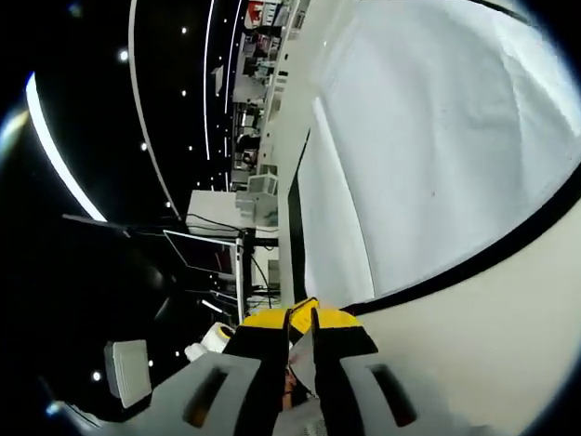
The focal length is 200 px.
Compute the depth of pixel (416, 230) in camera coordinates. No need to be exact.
0.1 metres
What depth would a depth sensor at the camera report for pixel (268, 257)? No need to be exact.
2.0 metres
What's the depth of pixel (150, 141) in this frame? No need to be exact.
2.4 metres
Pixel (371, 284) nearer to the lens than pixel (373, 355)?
no
